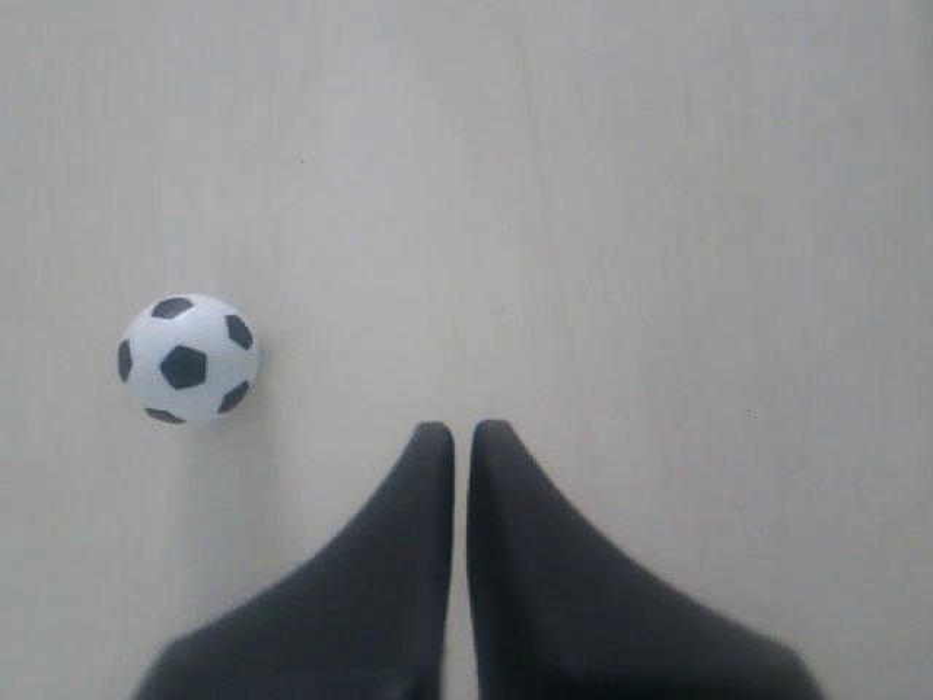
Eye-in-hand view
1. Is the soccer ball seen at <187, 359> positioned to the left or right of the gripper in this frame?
Left.
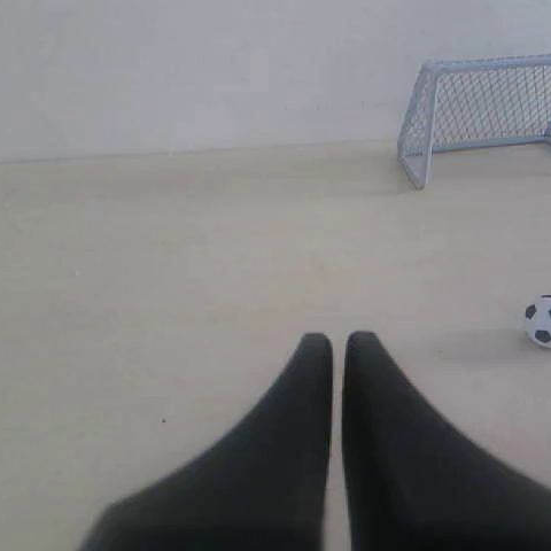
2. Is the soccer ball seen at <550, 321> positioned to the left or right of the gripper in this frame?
Right.
